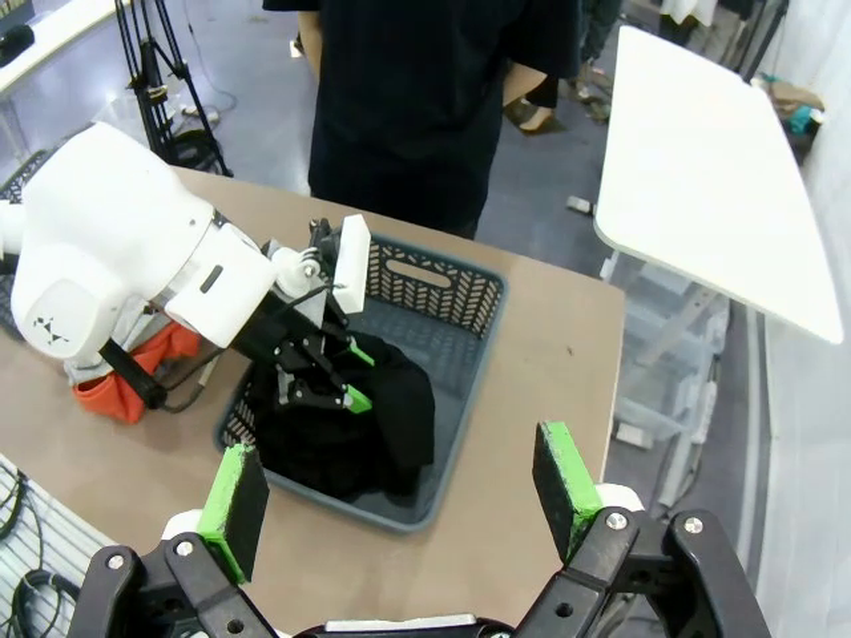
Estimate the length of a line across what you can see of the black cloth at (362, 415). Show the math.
Real size ≈ 18.2 cm
Edges: (254, 423), (434, 411)
Size in the image = √((434 - 254)² + (423 - 411)²) = 180 px
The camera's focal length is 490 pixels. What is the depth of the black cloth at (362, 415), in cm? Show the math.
Distance = focal length · real size / size in the image = 490 · 18.2 / 180 = 49.5 cm
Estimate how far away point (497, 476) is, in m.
0.545
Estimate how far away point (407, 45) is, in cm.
57.8
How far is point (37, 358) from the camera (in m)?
0.575
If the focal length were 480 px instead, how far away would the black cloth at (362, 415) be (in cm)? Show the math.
Distance = focal length · real size / size in the image = 480 · 18.2 / 180 = 48.5 cm
